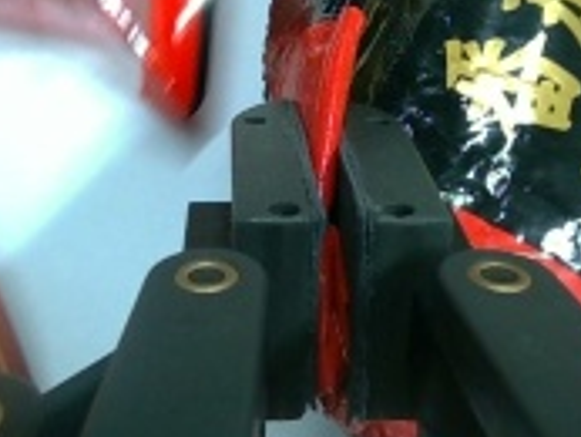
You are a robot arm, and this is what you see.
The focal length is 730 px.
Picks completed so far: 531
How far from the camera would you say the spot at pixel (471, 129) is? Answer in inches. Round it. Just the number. 5
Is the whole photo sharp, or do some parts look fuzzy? It is fairly soft overall, with noticeable blur toward the upper left.
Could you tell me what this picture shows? A dark two-jawed gripper is closed around a shiny red piece of what looks like packaging, with more glossy packaging around it on a pale surface.
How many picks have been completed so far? 531 picks
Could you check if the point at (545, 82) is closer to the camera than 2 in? nope
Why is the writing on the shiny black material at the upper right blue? It isn't blue; it's gold-yellow.
